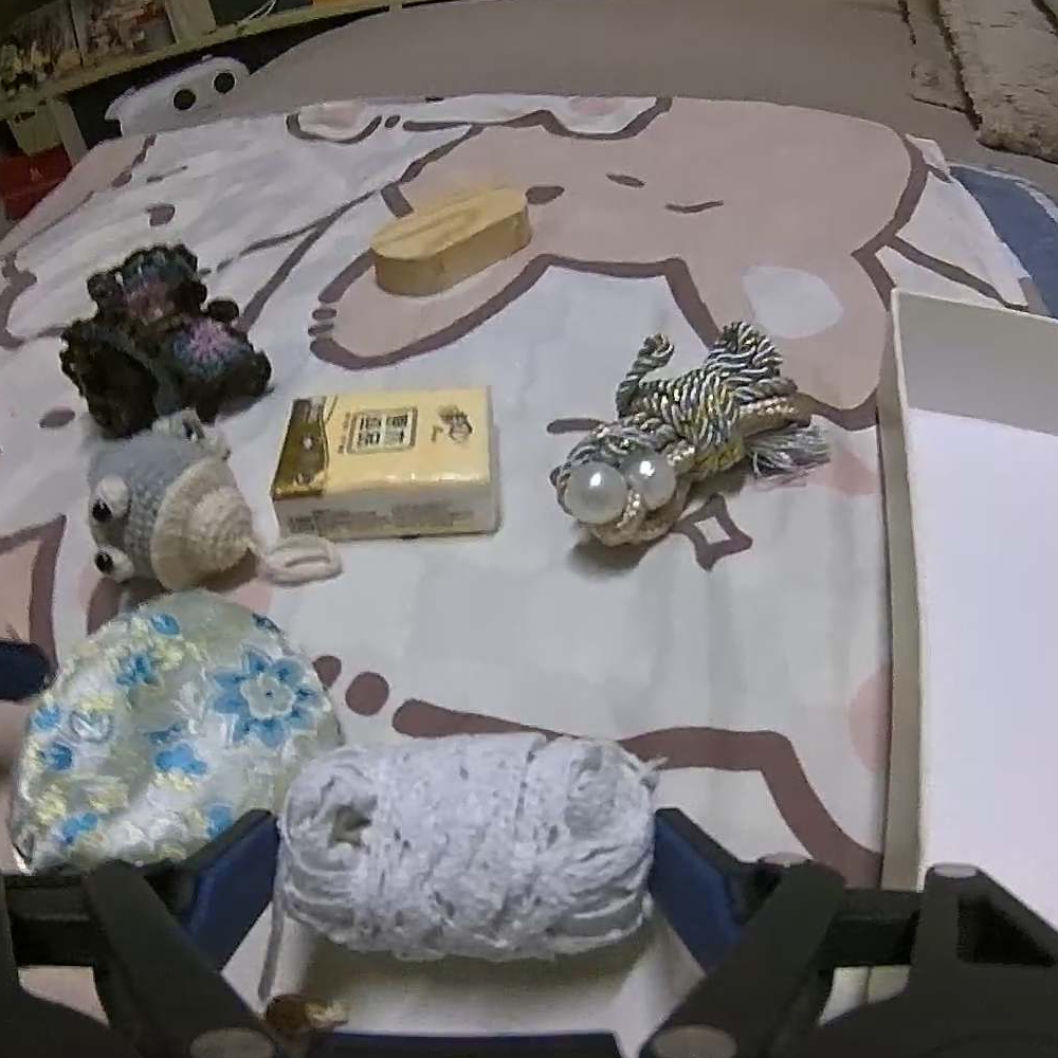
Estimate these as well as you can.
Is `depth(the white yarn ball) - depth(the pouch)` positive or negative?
negative

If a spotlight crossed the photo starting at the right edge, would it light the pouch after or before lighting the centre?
after

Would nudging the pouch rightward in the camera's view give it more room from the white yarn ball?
no

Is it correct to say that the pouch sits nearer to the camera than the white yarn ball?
no

